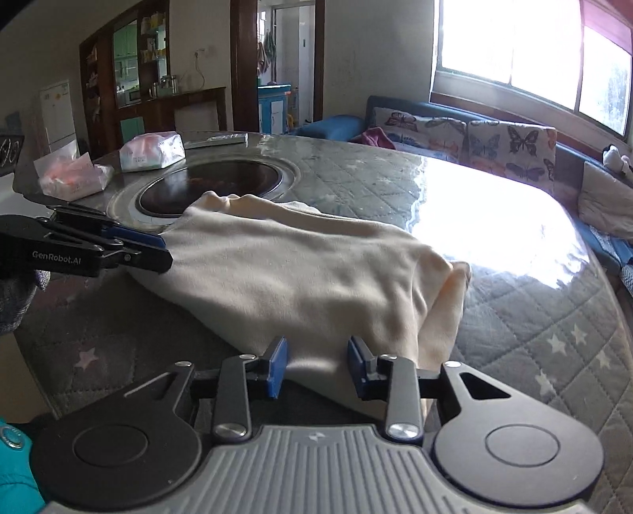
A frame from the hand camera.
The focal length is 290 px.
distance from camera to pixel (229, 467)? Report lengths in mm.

44 mm

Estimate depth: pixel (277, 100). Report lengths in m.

2.959 m

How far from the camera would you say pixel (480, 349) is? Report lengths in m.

0.180 m

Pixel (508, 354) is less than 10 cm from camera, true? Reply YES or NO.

NO

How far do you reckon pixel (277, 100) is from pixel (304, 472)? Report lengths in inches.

141.4 in

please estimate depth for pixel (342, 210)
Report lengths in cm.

33.9 cm

